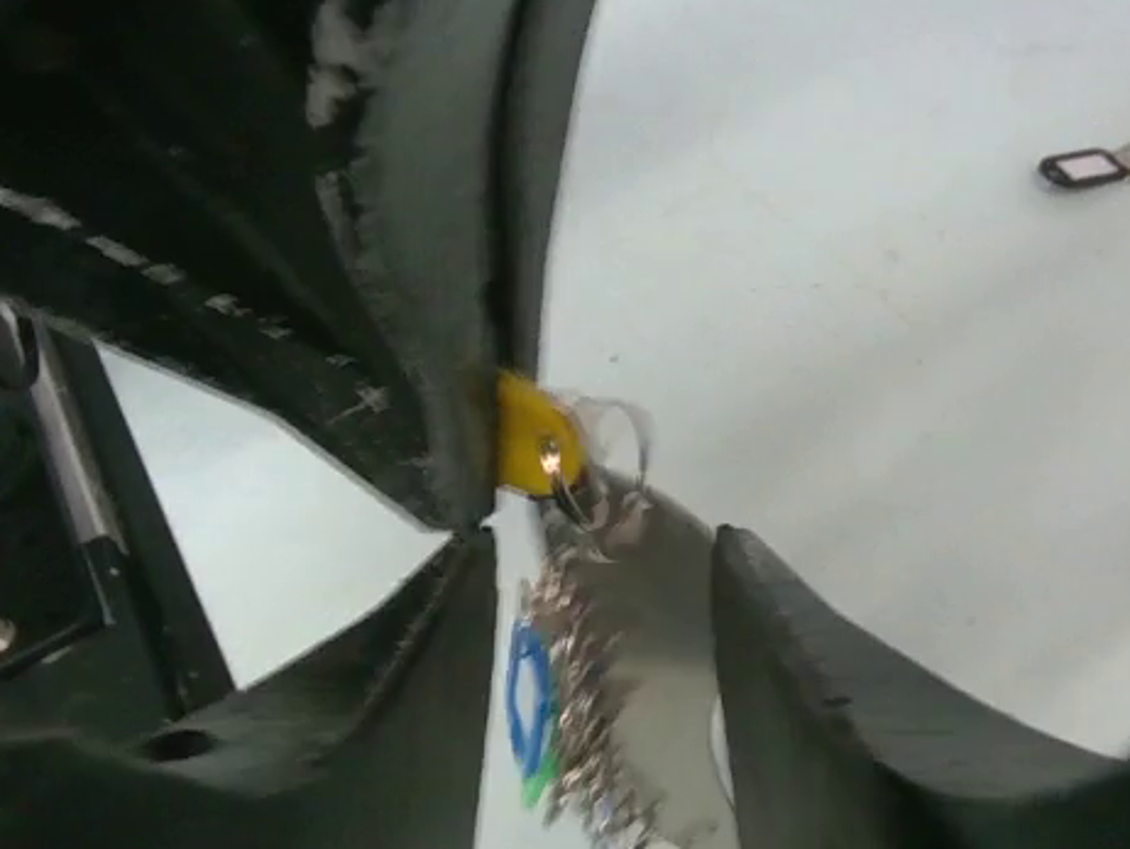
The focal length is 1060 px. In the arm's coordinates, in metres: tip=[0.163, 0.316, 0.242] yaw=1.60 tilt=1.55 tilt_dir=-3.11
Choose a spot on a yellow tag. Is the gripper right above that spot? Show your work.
Yellow tag: at (536, 431)
Going straight down, the gripper lands at: (604, 550)
Gap right in the image ≈ -0.003 m
Gap up in the image ≈ -0.004 m
Image right, in the arm's axes = (cos(yaw), sin(yaw)) = (cos(1.60), sin(1.60)) = (-0.029, 1.000)
Image up, in the arm's axes = (-sin(yaw), cos(yaw)) = (-1.000, -0.029)
Move = gap right × image right + gap up × image up = -0.003 × (-0.029, 1.000) + (-0.004) × (-1.000, -0.029) = (0.004, -0.003) m
Goal = tip + move = (0.163, 0.316) + (0.004, -0.003) = (0.167, 0.313) m
Distance to move = √(0.004² + (-0.003)²) = 0.005 m
Lined up (within 0.02 m)? 0.005 < 0.02, so yes
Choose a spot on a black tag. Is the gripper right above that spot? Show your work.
Black tag: at (1070, 170)
Going straight down, the gripper lands at: (604, 550)
Gap right in the image ≈ 0.190 m
Gap up in the image ≈ 0.321 m
Image right, in the arm's axes = (cos(yaw), sin(yaw)) = (cos(1.60), sin(1.60)) = (-0.029, 1.000)
Image up, in the arm's axes = (-sin(yaw), cos(yaw)) = (-1.000, -0.029)
Move = gap right × image right + gap up × image up = 0.190 × (-0.029, 1.000) + 0.321 × (-1.000, -0.029) = (-0.327, 0.181) m
Goal = tip + move = (0.163, 0.316) + (-0.327, 0.181) = (-0.164, 0.497) m
Distance to move = √((-0.327)² + 0.181²) = 0.374 m
Lined up (within 0.02 m)? 0.374 ≥ 0.02, so no
